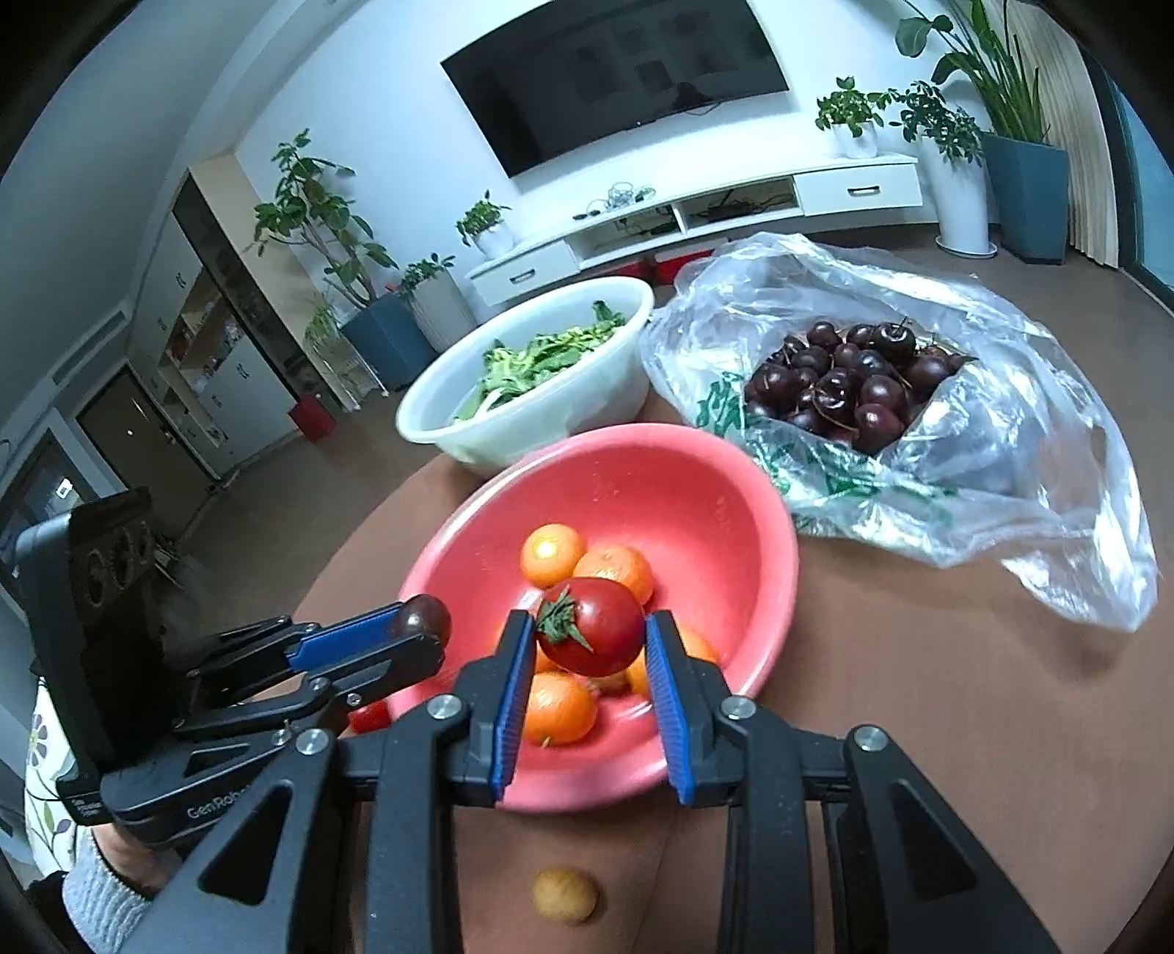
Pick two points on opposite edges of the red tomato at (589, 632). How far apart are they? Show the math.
Real size: about 2.7 cm
Endpoints: (589, 577), (589, 678)
Size in the image = 678 - 577 = 101 px
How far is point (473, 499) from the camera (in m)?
0.263
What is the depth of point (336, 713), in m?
0.119
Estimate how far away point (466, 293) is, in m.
2.185
